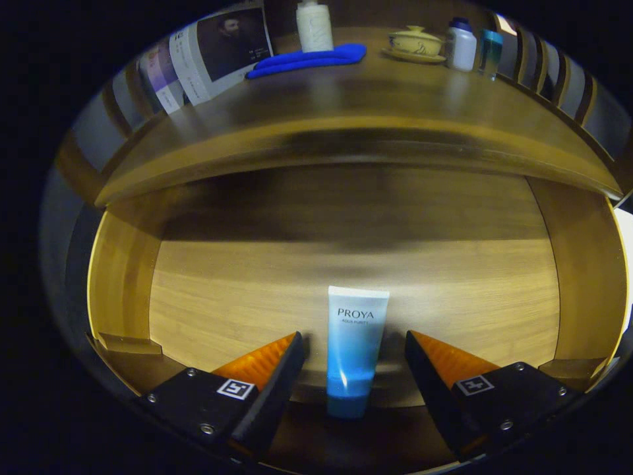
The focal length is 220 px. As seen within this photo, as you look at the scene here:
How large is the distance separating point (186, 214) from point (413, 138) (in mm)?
276

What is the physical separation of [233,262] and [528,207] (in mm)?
338

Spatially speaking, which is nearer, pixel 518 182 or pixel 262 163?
pixel 262 163

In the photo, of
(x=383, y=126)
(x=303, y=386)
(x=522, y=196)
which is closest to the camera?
(x=383, y=126)

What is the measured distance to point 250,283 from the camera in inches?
7.50

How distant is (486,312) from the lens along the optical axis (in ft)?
0.430

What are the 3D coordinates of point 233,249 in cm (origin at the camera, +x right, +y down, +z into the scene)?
(-8.5, 1.3, 21.0)

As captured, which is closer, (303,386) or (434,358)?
(434,358)

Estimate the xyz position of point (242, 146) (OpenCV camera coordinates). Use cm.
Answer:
(-3.8, -5.1, 9.3)

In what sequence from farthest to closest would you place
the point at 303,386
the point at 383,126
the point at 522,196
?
the point at 522,196 > the point at 303,386 > the point at 383,126

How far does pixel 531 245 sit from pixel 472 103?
176 mm

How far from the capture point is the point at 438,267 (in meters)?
0.160

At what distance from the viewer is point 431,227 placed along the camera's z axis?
0.578 feet

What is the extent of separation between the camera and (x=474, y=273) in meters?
0.149

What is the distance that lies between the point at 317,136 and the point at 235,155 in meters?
0.040

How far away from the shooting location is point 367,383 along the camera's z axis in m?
0.110

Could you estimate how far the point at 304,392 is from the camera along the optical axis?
13.7 centimetres

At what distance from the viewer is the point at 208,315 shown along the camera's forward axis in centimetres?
18.5

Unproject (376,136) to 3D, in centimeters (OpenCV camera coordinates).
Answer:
(2.4, -4.9, 7.9)

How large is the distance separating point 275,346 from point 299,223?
0.127 m

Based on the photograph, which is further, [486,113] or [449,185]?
[449,185]

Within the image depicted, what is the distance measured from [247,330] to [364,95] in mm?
224

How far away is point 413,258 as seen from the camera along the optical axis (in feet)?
0.553
